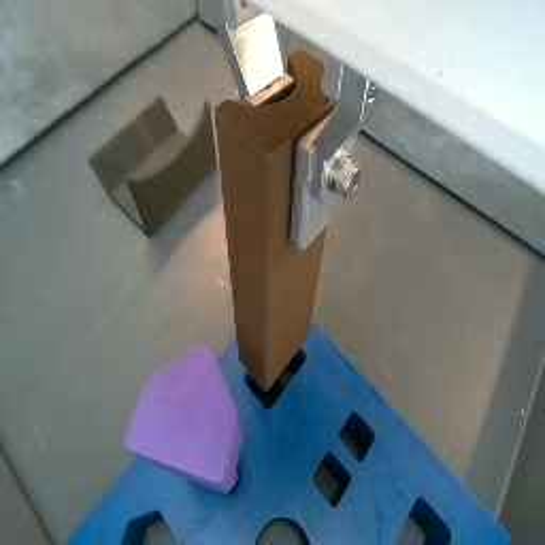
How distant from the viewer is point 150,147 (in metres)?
0.453

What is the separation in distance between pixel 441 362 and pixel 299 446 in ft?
0.578

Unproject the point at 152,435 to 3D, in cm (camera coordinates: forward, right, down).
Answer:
(17.0, -5.8, 6.2)

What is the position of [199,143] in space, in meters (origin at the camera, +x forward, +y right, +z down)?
(0.403, -0.081, -0.119)

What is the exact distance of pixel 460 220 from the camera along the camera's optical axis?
415 mm

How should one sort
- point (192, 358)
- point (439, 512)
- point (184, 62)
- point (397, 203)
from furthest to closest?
point (184, 62) > point (397, 203) > point (439, 512) > point (192, 358)

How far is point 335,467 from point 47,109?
516 mm

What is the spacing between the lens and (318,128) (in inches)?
4.93

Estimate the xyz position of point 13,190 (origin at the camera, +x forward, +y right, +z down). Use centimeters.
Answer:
(44.0, -33.6, -8.4)

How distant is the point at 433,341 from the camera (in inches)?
13.79

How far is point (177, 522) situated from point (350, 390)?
0.155m

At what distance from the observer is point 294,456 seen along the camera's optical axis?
0.854ft

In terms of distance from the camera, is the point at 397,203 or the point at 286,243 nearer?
the point at 286,243

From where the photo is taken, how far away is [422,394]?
328mm

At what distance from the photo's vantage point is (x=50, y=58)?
18.69 inches

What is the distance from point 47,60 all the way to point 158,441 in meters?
0.496

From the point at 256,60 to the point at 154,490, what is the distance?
0.236 meters

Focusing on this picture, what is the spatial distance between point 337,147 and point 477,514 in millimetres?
247

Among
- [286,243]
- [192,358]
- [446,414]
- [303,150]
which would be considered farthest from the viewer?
[446,414]

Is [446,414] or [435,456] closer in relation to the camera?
[435,456]

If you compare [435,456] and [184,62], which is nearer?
[435,456]

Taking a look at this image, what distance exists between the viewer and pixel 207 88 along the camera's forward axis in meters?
0.523

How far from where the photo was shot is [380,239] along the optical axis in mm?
404
